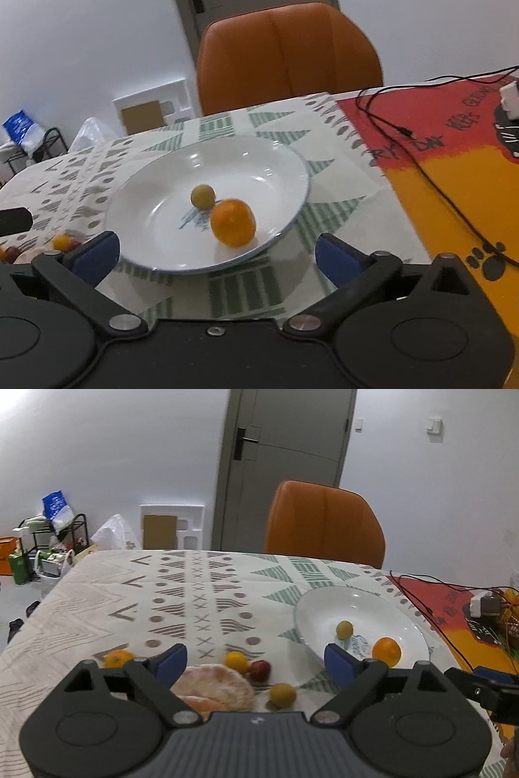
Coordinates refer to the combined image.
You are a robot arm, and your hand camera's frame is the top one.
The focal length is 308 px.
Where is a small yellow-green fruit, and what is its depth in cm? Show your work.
Position in the image: (203, 196)
Edges: (203, 184), (203, 211)
Span in pixels = 211 − 184 = 27 px
Physical span ≈ 2.8 cm
Distance from the camera = focal length × physical span ÷ span in pixels = 308 × 2.8 ÷ 27 = 31.9 cm
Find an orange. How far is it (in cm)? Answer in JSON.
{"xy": [233, 222], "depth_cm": 24.7}
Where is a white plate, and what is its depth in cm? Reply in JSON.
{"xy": [142, 215], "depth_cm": 32.7}
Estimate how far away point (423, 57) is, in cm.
87.2
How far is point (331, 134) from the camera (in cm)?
38.4
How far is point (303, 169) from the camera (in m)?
0.28
